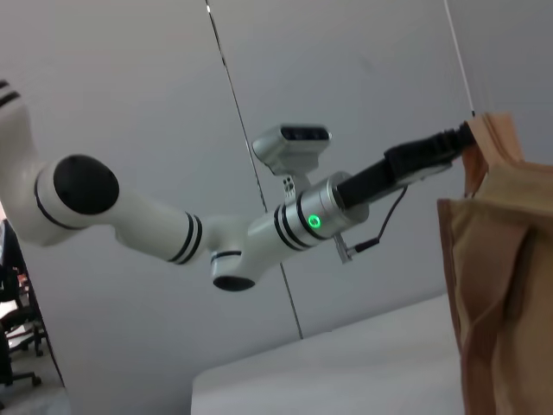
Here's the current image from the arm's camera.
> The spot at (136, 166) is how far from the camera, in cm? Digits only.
84.6
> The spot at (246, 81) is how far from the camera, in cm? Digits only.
86.9
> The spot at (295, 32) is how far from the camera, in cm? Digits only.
88.0
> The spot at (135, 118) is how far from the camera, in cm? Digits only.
84.3
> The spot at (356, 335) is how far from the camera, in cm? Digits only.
86.1
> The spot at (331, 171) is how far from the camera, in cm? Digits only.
90.5
